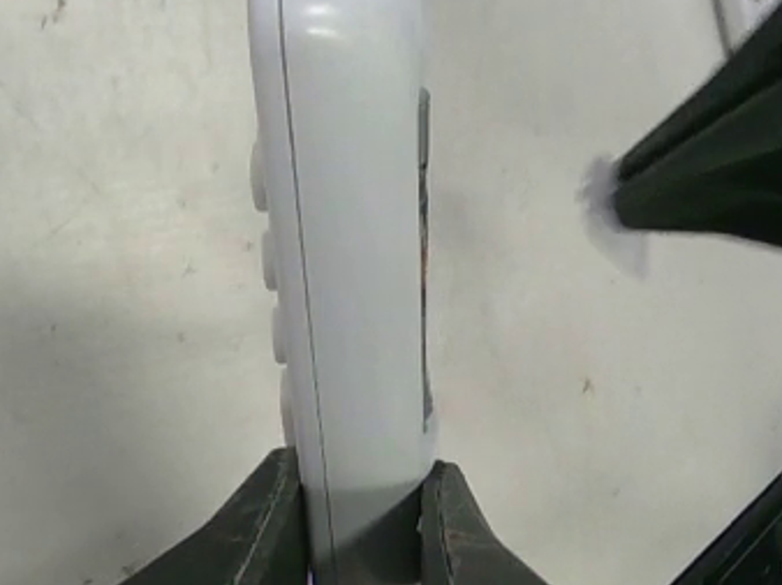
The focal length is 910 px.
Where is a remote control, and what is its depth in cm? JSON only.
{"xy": [338, 165], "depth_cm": 9.9}
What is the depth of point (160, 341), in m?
0.247
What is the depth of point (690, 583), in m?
0.450
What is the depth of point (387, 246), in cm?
10.6
